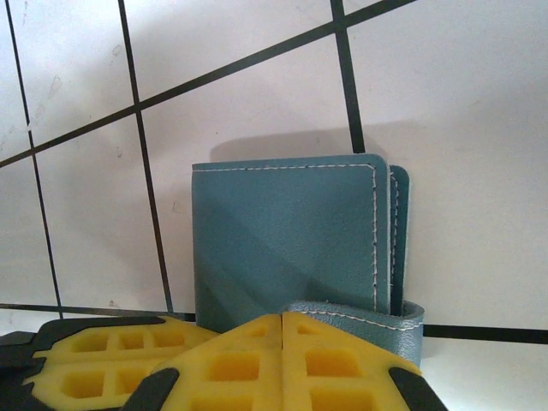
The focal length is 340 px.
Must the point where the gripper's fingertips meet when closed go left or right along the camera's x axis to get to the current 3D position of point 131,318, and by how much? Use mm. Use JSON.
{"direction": "left", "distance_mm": 54}

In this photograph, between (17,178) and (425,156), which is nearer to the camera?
(425,156)

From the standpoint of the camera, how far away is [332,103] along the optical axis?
11.2 cm

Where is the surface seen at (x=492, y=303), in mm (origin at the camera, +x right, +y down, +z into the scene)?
(62, 27, 95)

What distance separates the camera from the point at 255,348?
0.072 m

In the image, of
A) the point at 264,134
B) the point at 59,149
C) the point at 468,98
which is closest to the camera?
the point at 468,98

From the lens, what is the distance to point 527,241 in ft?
0.294

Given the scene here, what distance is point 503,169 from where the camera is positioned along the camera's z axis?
0.091 m

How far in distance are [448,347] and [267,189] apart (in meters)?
0.074

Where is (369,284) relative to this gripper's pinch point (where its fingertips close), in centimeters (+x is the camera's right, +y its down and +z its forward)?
(2.5, -1.3, 0.2)

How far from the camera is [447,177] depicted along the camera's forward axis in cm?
9.8

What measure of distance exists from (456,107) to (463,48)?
1.6cm

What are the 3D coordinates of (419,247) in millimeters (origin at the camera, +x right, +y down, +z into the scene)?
(45, 12, 103)

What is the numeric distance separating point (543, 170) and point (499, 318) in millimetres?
42

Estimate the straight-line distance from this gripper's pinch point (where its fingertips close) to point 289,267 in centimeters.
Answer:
2.2

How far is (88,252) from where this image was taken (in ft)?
0.622

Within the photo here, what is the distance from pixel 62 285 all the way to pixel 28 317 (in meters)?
0.055

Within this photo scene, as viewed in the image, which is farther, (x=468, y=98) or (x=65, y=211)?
(x=65, y=211)

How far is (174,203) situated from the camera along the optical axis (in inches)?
6.00

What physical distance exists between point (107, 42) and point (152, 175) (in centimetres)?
7.1

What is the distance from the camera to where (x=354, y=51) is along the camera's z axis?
10.7cm

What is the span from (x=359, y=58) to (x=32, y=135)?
0.202 meters

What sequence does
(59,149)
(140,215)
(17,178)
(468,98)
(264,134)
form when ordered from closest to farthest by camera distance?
(468,98) → (264,134) → (140,215) → (59,149) → (17,178)

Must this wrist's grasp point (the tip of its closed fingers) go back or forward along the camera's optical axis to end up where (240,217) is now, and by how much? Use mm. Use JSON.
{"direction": "forward", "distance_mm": 25}

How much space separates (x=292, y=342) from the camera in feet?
0.241

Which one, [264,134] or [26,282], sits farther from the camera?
[26,282]

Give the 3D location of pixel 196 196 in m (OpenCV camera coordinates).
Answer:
(-0.029, -0.005, 0.129)
